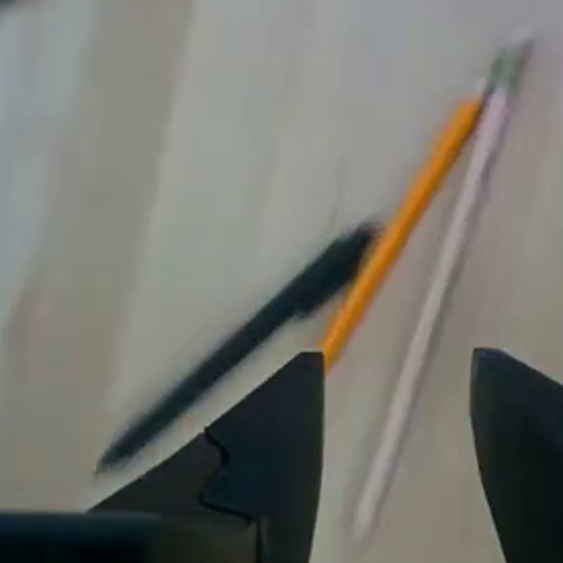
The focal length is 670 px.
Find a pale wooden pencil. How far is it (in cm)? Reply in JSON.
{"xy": [510, 56], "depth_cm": 22.6}
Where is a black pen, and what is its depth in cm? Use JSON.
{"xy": [330, 271], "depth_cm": 24.1}
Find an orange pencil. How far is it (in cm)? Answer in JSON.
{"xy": [461, 125], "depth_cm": 22.9}
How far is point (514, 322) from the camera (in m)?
0.223
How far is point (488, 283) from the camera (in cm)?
22.6
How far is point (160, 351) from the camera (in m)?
0.261
